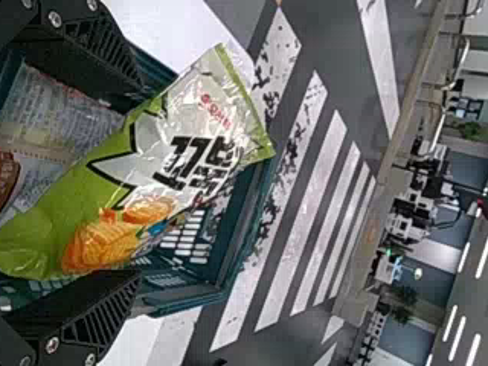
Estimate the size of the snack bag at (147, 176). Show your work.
Real size ≈ 21.9 cm
Edges: (22, 276), (248, 97)
Size in pixels = √((248 - 22)² + (276 - 97)²) = 288 px
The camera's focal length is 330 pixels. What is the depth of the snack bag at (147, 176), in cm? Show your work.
Distance from the camera = focal length · real size / size in pixels = 330 · 21.9 / 288 = 25.1 cm
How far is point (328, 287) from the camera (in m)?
5.25
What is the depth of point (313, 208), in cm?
346.4
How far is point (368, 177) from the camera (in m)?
5.38
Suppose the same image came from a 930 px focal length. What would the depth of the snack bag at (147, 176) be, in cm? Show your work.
Distance from the camera = focal length · real size / size in pixels = 930 · 21.9 / 288 = 70.7 cm
